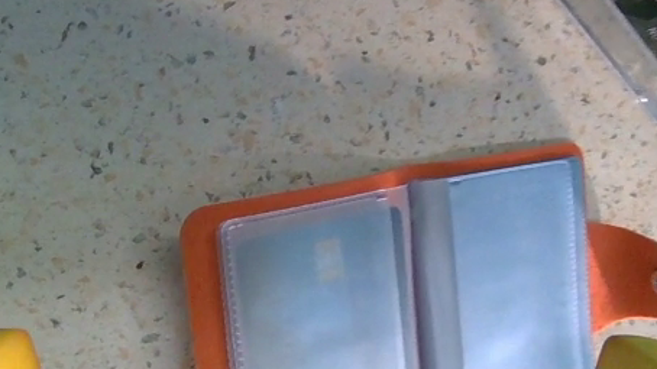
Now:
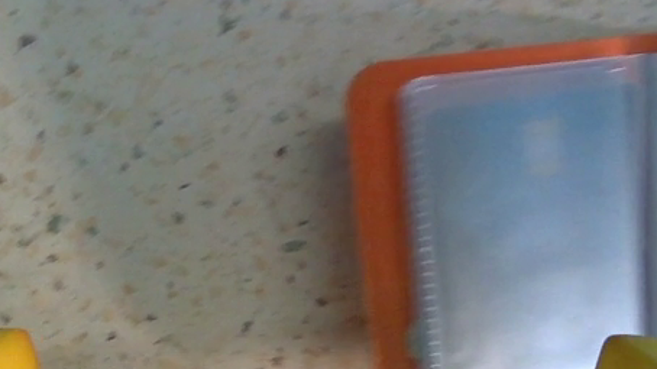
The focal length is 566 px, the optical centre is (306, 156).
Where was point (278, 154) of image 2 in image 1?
[138, 267]
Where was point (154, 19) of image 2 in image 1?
[36, 168]
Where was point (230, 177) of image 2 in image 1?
[99, 287]
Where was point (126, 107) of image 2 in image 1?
[12, 237]
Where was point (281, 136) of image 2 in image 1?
[140, 253]
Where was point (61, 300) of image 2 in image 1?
out of view
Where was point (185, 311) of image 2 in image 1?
out of view
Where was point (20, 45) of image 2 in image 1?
out of view
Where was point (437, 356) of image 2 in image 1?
out of view
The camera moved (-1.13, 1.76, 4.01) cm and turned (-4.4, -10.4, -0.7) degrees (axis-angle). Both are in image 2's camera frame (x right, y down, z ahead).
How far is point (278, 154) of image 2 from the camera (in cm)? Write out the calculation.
Same point in image 1: (138, 267)
Lens distortion: small
With the camera's turn undone = (138, 267) rotated by (4.4, 10.4, 0.7) degrees = (246, 218)
Disparity in y = 218 - 154 = 64 px
Pixels from centre = 218 - 156 = 62 px
Depth = (focal length · move down - pixels from centre · move ahead) / disparity = (566 · 1.76 - 62 · 4.01) / 64 = (996.16 - 248.62) / 64 = 747.54 / 64 = 11.7 cm
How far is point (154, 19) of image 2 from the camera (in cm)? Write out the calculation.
Same point in image 1: (36, 168)
Lens distortion: small
With the camera's turn undone = (36, 168) rotated by (4.4, 10.4, 0.7) degrees = (153, 123)
Disparity in y = 123 - 19 = 104 px
Pixels from centre = 123 - 156 = -33 px
Depth = (focal length · move down - pixels from centre · move ahead) / disparity = (566 · 1.76 - (-33) · 4.01) / 104 = (996.16 - (-132.33)) / 104 = 1128.49 / 104 = 10.9 cm
